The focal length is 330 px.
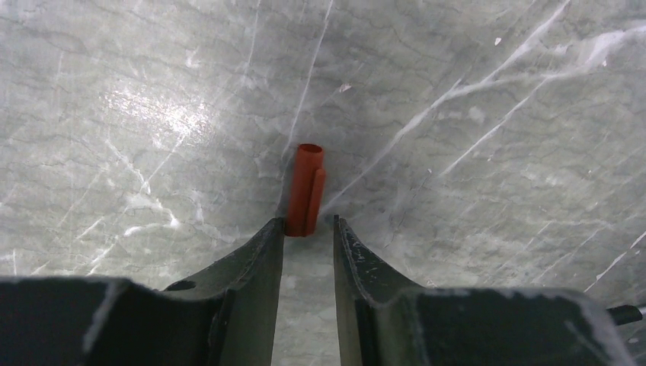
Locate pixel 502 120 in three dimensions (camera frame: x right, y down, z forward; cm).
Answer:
(7.9, -2.8, 14.3)

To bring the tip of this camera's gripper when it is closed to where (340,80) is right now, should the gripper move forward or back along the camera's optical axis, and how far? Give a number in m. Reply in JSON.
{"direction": "back", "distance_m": 0.024}

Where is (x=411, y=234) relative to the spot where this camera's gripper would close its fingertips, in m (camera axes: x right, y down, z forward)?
(0.051, 0.007, 0.016)

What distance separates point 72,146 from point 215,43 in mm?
68

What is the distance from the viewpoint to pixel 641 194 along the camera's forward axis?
175mm

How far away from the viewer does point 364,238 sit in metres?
0.163

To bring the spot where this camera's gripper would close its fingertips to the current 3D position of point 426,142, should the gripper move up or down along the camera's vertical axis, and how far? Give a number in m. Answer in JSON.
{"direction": "up", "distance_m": 0.036}

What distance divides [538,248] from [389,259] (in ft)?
0.287

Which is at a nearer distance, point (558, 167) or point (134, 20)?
point (134, 20)

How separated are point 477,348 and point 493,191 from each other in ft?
0.482

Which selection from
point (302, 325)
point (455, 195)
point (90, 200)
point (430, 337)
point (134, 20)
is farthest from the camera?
point (302, 325)

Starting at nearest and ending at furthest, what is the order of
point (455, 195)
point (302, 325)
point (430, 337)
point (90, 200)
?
point (430, 337), point (90, 200), point (455, 195), point (302, 325)

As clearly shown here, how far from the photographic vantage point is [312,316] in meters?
0.183

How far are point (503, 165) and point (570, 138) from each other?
0.033m

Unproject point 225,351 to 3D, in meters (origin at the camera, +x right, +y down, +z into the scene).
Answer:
(-0.019, 0.033, 0.065)

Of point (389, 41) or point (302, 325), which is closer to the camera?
point (389, 41)

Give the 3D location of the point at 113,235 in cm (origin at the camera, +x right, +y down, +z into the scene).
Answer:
(-9.1, 2.2, 14.3)

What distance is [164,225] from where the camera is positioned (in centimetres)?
14.4

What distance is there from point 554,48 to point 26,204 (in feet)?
0.729

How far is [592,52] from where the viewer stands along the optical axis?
0.442ft

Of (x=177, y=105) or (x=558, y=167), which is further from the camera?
(x=558, y=167)

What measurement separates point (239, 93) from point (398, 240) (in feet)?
0.338

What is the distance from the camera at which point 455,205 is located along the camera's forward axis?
0.161 metres

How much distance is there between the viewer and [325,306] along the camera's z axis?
180mm

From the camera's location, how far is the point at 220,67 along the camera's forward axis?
11.8 cm

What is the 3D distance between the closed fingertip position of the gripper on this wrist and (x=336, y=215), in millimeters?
13

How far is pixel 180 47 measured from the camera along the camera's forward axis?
11.3 cm
